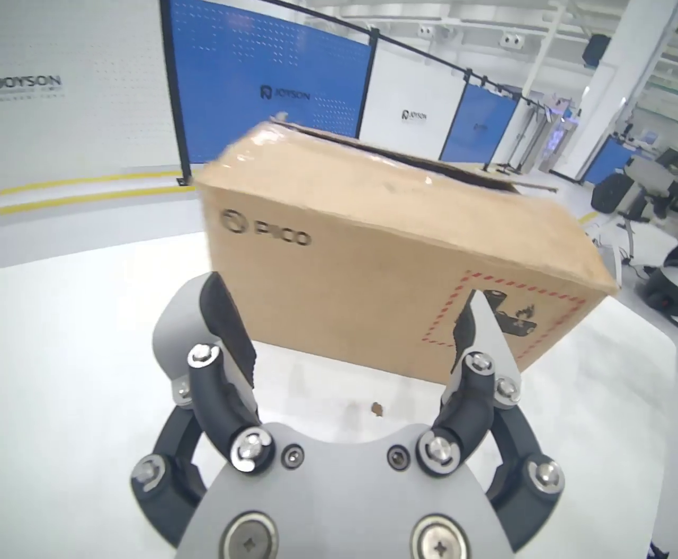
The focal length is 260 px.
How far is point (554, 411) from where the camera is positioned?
0.264 m

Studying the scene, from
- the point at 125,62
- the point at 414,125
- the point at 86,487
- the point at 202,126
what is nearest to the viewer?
the point at 86,487

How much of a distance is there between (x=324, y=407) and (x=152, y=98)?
6.701 ft

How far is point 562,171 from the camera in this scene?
200.99 inches

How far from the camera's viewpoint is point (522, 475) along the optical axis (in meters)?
0.066

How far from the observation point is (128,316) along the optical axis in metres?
0.260

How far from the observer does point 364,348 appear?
0.798 feet

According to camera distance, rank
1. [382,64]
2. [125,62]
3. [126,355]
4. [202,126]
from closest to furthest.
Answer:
[126,355] → [125,62] → [202,126] → [382,64]

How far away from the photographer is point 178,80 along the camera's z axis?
1426mm

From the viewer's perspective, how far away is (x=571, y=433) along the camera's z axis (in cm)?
24.9

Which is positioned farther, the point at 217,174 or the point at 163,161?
the point at 163,161

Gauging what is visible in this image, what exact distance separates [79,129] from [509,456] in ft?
7.207

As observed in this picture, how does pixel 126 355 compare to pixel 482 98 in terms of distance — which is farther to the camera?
pixel 482 98

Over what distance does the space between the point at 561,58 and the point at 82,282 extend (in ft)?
26.429

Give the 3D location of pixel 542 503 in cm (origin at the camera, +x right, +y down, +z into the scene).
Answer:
(5.2, 5.9, 6.0)

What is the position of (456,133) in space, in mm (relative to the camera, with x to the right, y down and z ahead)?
(1392, -1849, 3118)

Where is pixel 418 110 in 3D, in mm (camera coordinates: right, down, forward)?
(762, -1767, 2586)

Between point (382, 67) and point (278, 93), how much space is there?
968 mm

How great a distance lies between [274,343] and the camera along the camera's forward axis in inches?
10.20

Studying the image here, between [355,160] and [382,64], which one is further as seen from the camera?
[382,64]

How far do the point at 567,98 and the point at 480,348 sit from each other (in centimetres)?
771.2

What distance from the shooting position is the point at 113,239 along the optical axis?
1.198 m

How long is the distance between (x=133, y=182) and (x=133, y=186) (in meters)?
0.047
